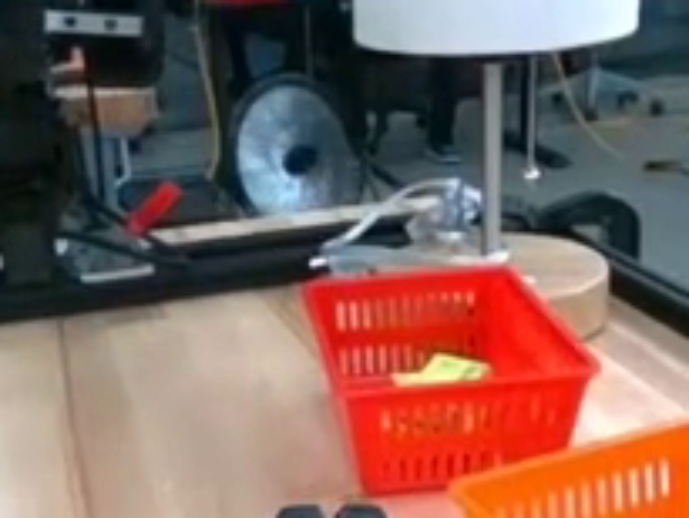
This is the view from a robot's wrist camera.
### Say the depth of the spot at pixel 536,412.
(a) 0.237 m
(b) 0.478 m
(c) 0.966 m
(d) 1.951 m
b

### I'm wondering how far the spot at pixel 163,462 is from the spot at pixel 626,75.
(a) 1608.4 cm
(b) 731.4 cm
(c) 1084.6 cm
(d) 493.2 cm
d

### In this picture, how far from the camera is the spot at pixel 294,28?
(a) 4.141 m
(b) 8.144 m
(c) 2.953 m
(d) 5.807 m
a

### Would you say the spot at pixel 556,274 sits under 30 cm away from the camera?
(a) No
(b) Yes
a

